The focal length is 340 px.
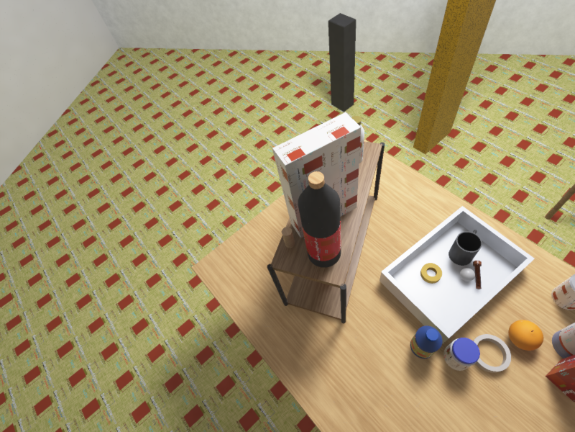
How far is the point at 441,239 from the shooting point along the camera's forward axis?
119.1cm

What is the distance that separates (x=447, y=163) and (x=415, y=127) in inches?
15.33

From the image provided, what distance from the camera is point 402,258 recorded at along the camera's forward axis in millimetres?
1098

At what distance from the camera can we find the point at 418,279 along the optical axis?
1.12m

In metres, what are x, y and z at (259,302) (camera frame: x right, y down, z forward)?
(-0.095, 0.296, 1.161)

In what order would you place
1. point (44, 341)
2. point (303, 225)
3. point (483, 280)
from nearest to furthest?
point (303, 225) → point (483, 280) → point (44, 341)

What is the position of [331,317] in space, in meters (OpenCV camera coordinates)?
(0.143, 0.327, 1.098)

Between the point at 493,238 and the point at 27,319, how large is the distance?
8.171ft

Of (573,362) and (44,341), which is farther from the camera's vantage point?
(44,341)

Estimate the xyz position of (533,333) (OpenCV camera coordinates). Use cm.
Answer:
(67.2, 31.9, 92.7)

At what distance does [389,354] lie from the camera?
101.7 cm

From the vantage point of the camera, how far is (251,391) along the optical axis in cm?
166.1

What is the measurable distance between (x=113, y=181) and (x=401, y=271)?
7.473 feet

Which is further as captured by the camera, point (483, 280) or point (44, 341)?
point (44, 341)

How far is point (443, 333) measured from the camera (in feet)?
3.16

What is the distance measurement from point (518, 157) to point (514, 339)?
1667 mm

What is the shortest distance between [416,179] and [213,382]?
4.494 feet

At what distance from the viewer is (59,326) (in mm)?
1992

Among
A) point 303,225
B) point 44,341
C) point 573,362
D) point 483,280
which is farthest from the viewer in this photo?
point 44,341

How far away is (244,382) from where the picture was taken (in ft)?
5.53

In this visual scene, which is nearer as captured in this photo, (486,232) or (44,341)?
(486,232)

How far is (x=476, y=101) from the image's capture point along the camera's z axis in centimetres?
250.9

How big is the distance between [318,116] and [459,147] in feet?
3.43
